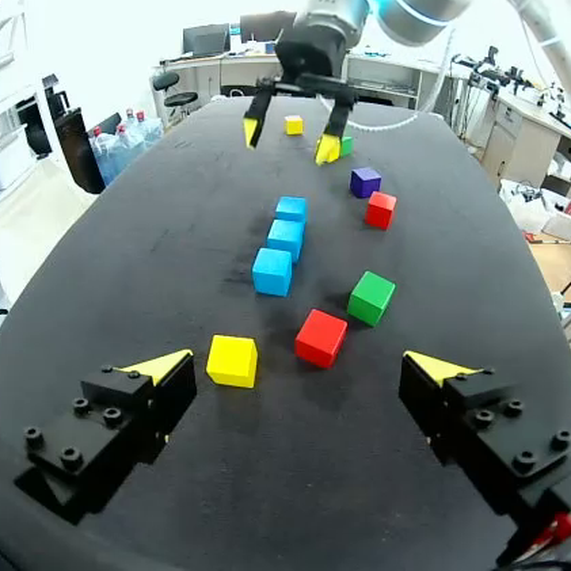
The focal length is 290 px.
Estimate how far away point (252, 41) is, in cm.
233.7
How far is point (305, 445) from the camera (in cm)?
16.9
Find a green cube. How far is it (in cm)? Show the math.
Location: (370, 296)
Opposite edges: (359, 319), (380, 276)
Size in the image = √((380 − 359)² + (319 − 276)²) = 48 px
Physical size ≈ 4.1 cm
Depth = focal length × physical size / size in the image = 290 × 4.1 / 48 = 24.8 cm
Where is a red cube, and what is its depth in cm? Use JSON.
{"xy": [320, 335], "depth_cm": 20.5}
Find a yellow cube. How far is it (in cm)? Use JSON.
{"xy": [232, 361], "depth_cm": 18.8}
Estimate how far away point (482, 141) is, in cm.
196.0
